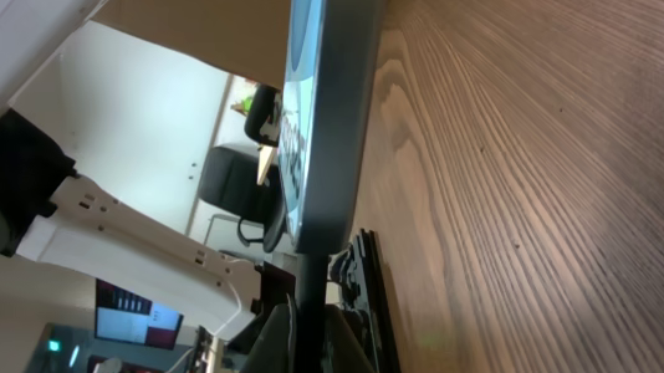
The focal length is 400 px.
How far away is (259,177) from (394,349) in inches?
92.46

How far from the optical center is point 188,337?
1.904 meters

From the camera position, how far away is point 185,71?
9.248 ft

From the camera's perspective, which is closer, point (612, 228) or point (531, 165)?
point (612, 228)

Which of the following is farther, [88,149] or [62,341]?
[62,341]

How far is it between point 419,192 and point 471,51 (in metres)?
0.160

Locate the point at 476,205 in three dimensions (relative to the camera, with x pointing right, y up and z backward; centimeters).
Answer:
(12.7, -1.7, -36.4)

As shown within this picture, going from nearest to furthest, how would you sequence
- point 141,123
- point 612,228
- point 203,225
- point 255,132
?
point 612,228, point 255,132, point 141,123, point 203,225

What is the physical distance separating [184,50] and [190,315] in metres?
0.578

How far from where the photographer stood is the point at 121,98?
2872 mm

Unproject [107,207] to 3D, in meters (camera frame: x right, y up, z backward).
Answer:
(-0.190, -0.017, -0.331)

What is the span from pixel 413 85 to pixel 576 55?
250mm

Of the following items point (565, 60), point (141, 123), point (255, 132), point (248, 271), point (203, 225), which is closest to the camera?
point (565, 60)

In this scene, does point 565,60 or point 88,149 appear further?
point 88,149

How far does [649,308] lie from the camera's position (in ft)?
0.717

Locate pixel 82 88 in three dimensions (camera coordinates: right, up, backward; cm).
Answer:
(-182.4, 71.3, -281.5)

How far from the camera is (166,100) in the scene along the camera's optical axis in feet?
9.523

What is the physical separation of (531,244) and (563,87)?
0.119 meters

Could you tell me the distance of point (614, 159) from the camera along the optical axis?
256 mm

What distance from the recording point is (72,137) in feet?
9.733

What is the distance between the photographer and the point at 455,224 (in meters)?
0.386

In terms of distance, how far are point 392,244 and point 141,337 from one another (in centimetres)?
173.6

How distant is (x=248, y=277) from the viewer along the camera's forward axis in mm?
394
